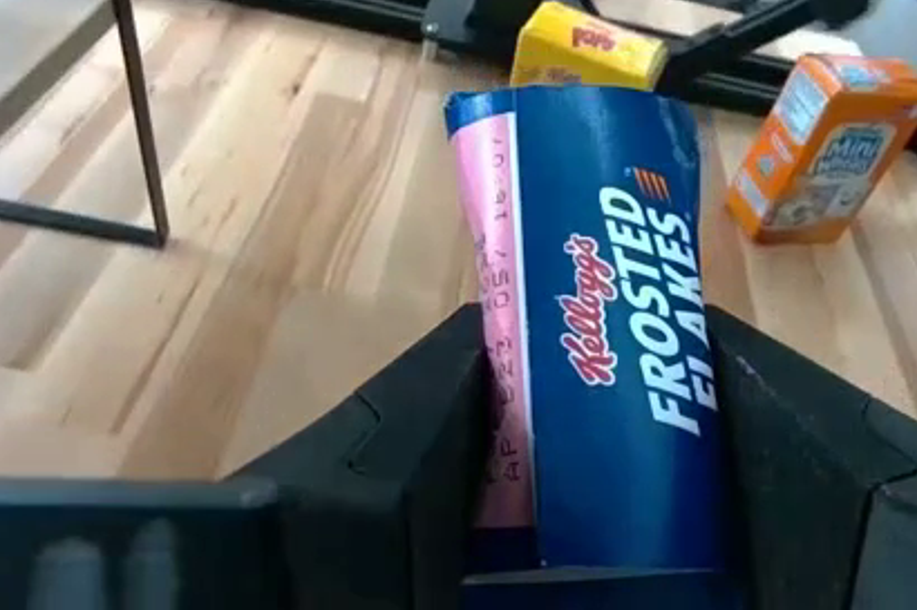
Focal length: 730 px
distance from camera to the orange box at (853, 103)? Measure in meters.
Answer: 0.413
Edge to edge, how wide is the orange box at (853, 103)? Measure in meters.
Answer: 0.082
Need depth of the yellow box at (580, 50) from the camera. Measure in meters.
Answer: 0.378
